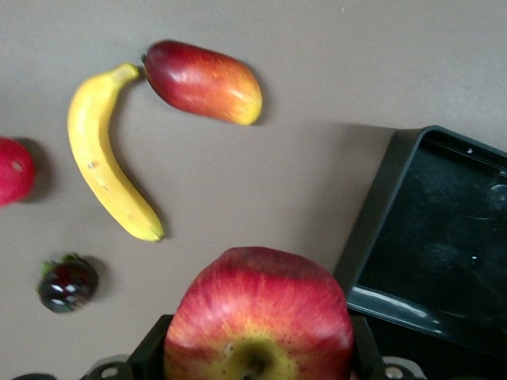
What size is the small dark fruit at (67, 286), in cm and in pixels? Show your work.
Physical size ≈ 5.7 cm
Endpoints: (56, 262), (78, 307)
Apparent size = sqrt((78 - 56)^2 + (307 - 262)^2) = 50 px
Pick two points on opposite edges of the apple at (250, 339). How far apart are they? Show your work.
Physical size ≈ 6.2 cm
Endpoints: (165, 339), (352, 339)
Apparent size = 352 - 165 = 187 px
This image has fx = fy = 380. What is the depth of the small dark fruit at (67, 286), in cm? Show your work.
Depth = focal length * physical size / apparent size = 380 * 5.7 / 50 = 43.3 cm
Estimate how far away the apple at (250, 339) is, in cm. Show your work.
Depth = focal length * physical size / apparent size = 380 * 6.2 / 187 = 12.6 cm
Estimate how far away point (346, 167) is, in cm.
43.0
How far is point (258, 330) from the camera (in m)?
0.12
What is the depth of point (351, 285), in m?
0.37
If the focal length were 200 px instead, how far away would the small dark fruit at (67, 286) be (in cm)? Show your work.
Depth = focal length * physical size / apparent size = 200 * 5.7 / 50 = 22.8 cm
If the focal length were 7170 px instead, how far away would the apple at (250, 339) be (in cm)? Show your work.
Depth = focal length * physical size / apparent size = 7170 * 6.2 / 187 = 237.7 cm
